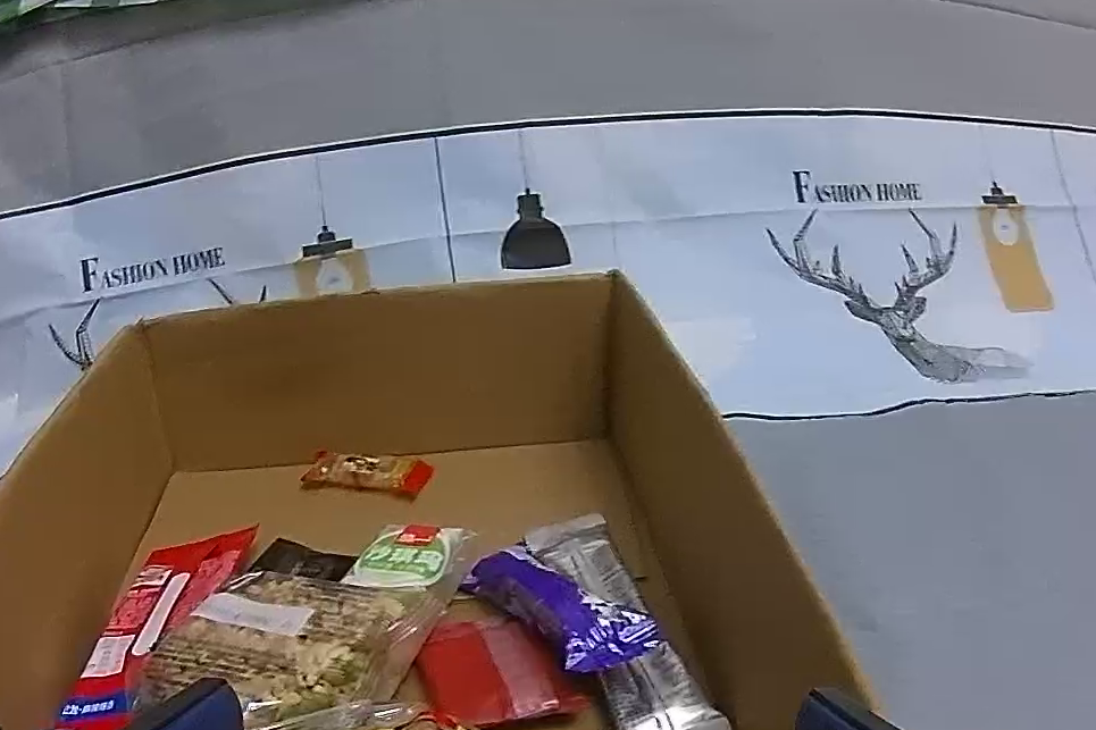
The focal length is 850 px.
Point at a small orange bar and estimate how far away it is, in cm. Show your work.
Position in the image: (369, 471)
Edges: (307, 467), (432, 480)
Apparent size = sqrt((432 - 307)^2 + (480 - 467)^2) = 126 px
Real size: about 7.2 cm
Depth = focal length * real size / apparent size = 850 * 7.2 / 126 = 48.6 cm
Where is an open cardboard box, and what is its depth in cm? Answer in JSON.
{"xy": [664, 412], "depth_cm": 37.7}
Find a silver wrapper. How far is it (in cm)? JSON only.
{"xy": [659, 696], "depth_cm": 30.6}
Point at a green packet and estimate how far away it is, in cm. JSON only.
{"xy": [409, 560], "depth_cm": 36.9}
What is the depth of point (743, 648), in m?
0.280
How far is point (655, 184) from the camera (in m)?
0.682
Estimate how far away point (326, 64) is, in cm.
62.6
